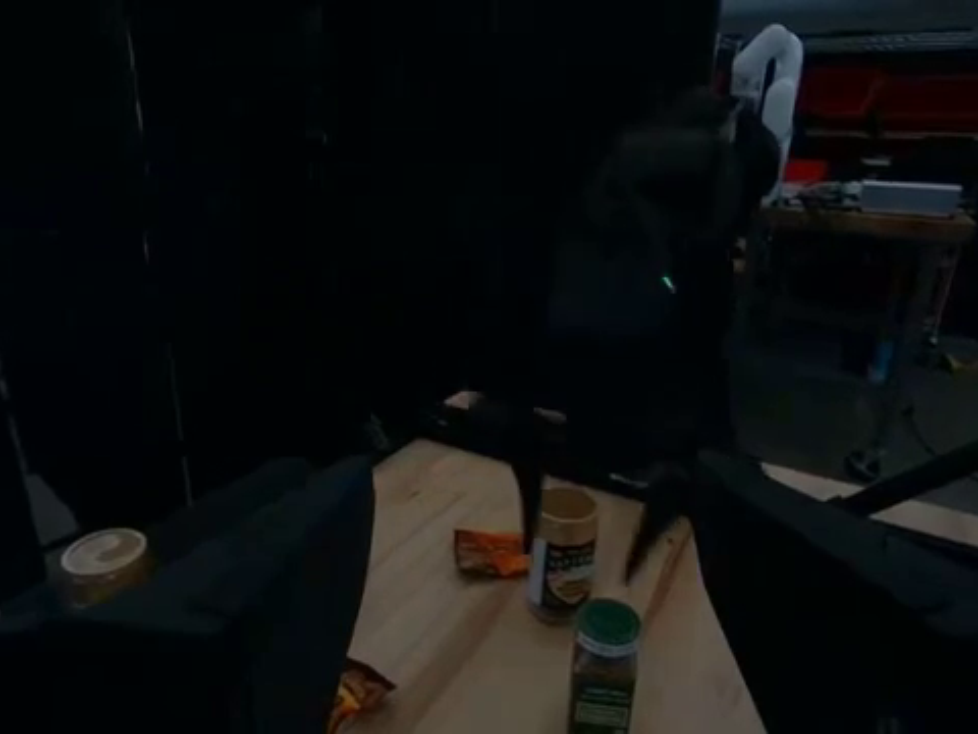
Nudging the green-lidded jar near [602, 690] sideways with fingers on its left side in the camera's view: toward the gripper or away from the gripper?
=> away from the gripper
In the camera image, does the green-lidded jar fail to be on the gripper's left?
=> yes
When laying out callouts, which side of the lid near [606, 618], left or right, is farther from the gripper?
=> right
